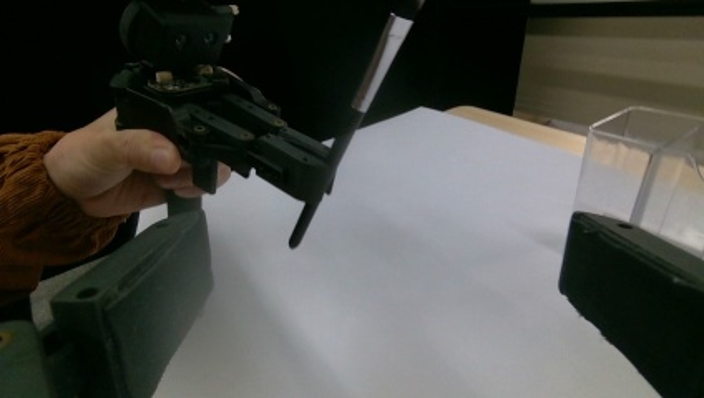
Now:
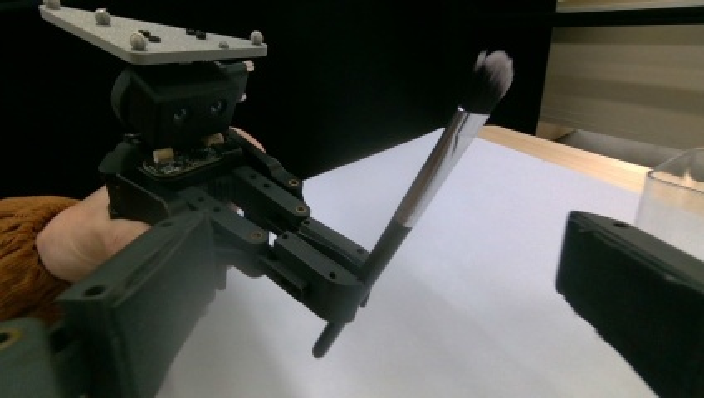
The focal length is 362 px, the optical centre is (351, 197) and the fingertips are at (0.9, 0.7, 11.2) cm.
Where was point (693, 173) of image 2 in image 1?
[631, 132]
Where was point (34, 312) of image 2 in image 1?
[40, 228]
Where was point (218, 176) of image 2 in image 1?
[209, 100]
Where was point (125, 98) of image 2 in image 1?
[133, 25]
